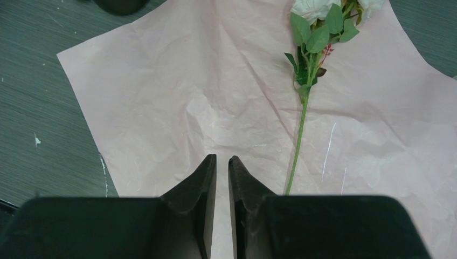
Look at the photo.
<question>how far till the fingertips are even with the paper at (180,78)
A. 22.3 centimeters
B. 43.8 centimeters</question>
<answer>A</answer>
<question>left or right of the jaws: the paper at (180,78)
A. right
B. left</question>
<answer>B</answer>
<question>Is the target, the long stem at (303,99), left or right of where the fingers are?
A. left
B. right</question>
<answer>B</answer>
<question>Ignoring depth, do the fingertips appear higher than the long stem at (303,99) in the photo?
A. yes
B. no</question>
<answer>B</answer>
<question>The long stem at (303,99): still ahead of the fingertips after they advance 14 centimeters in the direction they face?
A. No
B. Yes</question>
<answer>B</answer>
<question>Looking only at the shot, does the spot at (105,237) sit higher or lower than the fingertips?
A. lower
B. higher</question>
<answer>A</answer>
